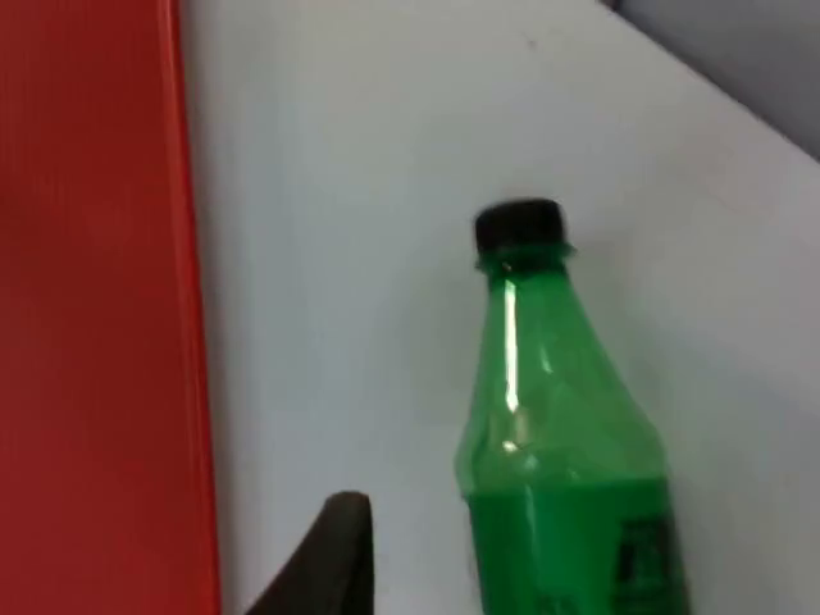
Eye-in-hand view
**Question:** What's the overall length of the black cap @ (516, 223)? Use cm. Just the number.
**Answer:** 2.6

